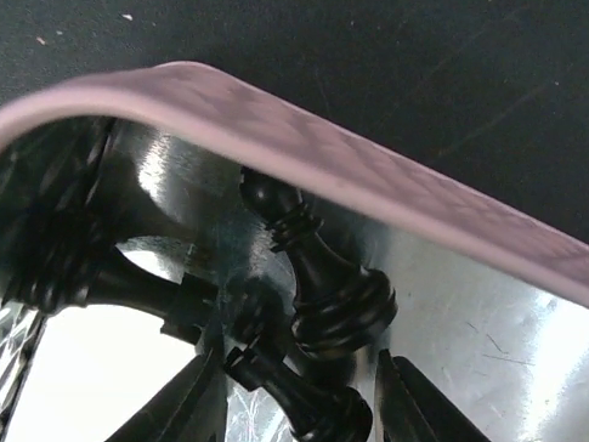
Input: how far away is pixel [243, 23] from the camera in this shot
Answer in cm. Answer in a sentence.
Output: The camera is separated from pixel [243, 23] by 8.0 cm.
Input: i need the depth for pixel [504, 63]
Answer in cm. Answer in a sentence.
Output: The estimated depth of pixel [504, 63] from the camera is 8.5 cm.
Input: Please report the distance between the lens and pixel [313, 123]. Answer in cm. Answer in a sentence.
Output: Relative to the camera, pixel [313, 123] sits at a depth of 7.2 cm.
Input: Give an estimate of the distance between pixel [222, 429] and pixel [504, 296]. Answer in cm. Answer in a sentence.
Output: The 3D distance between pixel [222, 429] and pixel [504, 296] comes to 6.3 cm.
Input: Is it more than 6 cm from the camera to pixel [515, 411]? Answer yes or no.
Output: yes
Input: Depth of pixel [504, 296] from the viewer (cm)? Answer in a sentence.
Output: Pixel [504, 296] sits 9.8 cm from the camera.
